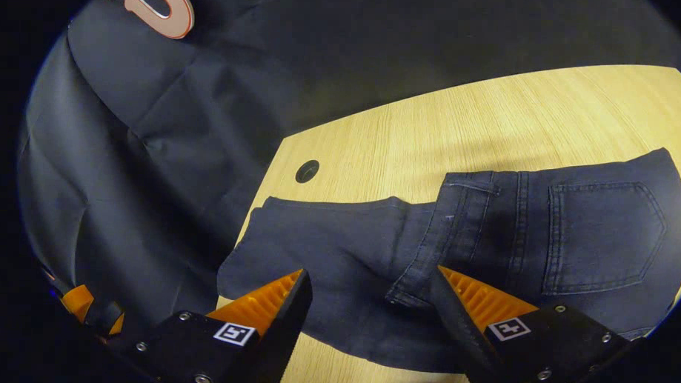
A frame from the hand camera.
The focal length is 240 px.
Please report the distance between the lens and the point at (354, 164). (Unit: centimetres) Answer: 37.9 centimeters.
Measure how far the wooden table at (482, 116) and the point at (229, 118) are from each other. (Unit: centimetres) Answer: 46.0 centimeters.
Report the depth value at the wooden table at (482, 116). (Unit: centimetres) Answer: 29.0 centimeters.
